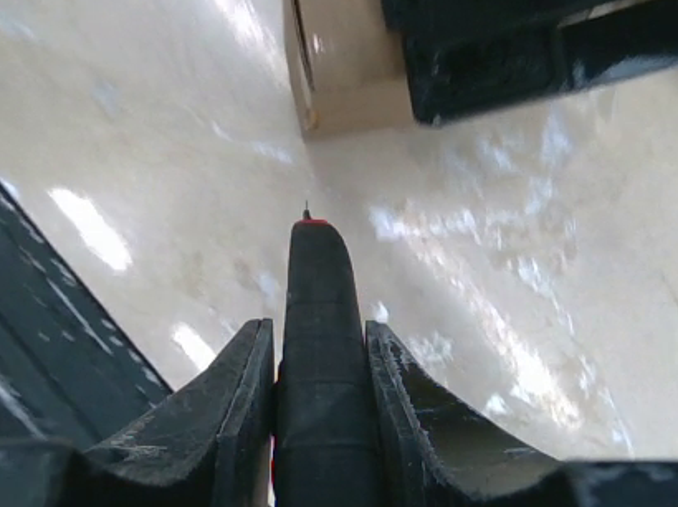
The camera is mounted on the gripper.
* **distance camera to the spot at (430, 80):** 21.0cm.
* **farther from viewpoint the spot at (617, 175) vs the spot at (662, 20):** The spot at (617, 175).
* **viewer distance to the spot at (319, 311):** 13.8cm.
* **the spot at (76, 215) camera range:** 33.4cm.
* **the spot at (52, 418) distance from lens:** 32.3cm.
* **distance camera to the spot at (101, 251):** 33.4cm.
